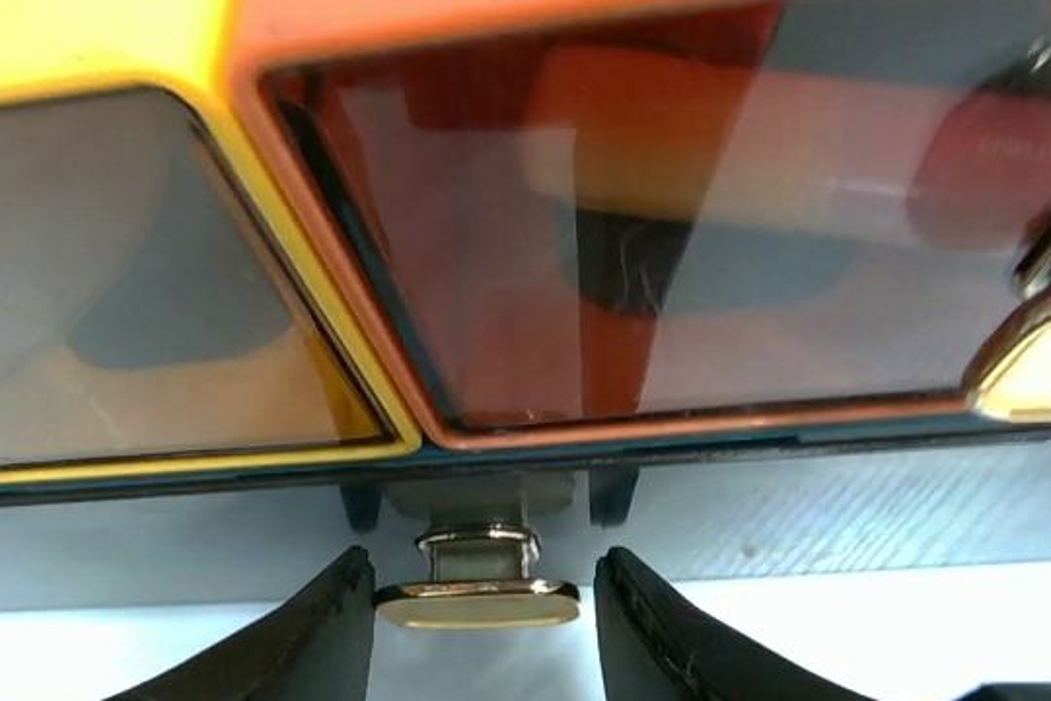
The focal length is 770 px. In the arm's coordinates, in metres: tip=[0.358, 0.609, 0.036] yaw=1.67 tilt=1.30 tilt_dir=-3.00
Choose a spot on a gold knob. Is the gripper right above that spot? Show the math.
Gold knob: at (477, 600)
Where the gripper would land: (481, 565)
Error right in the image ≈ 0.001 m
Error up in the image ≈ -0.010 m
Image right, in the arm's axes = (cos(yaw), sin(yaw)) = (cos(1.67), sin(1.67)) = (-0.099, 0.995)
Image up, in the arm's axes = (-sin(yaw), cos(yaw)) = (-0.995, -0.099)
Move = error right × image right + error up × image up = 0.001 × (-0.099, 0.995) + (-0.010) × (-0.995, -0.099) = (0.010, 0.002) m
Target = tip + move = (0.358, 0.609) + (0.010, 0.002) = (0.368, 0.611) m
Length of the move = √(0.010² + 0.002²) = 0.010 m
Lined up (within 0.02 m)? 0.010 < 0.02, so yes
